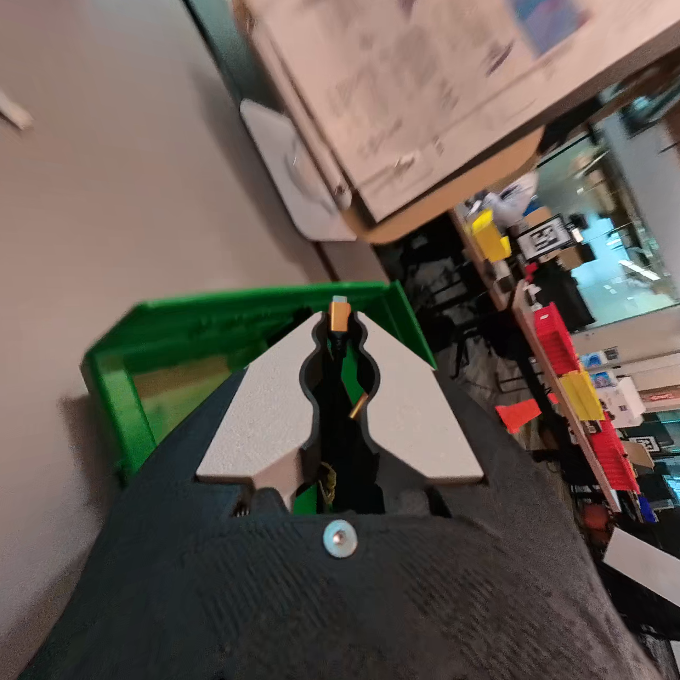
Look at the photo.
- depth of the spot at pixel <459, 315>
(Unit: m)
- Somewhere near 2.937 metres.
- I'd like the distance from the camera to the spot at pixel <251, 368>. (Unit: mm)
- Looks like 94 millimetres.
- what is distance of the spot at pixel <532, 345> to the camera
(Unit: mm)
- Close to 1413 millimetres.
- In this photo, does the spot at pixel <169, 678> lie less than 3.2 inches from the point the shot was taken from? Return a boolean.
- True
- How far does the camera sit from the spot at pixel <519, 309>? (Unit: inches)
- The camera is 55.3 inches from the spot at pixel <519, 309>.
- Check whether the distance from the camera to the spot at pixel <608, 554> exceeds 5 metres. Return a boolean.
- False
